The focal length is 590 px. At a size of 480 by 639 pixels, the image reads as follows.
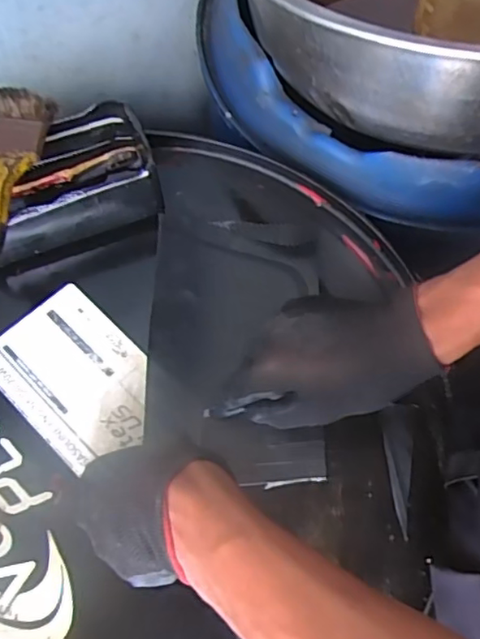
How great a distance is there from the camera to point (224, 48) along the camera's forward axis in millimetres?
657

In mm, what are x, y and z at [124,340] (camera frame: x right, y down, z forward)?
(-99, 19, 518)

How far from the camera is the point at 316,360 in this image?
1.265 feet

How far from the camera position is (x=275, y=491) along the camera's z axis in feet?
1.513

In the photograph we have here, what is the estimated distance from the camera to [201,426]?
0.480 m

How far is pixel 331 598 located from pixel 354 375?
169mm

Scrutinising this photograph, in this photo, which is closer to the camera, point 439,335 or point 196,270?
point 439,335

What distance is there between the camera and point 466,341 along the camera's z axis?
1.239 feet

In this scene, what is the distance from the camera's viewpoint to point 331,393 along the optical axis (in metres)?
0.404

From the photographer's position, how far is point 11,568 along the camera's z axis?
0.444 m

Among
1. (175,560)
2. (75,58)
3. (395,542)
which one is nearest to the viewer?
(175,560)

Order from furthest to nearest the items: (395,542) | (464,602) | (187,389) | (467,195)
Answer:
(467,195)
(187,389)
(395,542)
(464,602)

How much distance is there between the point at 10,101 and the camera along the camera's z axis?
20.80 inches

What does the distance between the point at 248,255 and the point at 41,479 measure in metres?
0.256

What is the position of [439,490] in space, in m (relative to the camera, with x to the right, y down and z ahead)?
(0.157, 0.134, 0.457)

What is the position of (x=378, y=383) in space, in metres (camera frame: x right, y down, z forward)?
(0.094, 0.044, 0.398)

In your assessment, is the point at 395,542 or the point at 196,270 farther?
the point at 196,270

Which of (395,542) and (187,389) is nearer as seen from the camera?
(395,542)

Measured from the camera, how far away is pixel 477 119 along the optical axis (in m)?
0.473

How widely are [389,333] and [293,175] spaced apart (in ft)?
0.839

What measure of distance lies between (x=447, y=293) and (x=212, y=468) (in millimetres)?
187

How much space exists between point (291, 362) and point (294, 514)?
140 mm

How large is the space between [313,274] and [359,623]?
13.83 inches
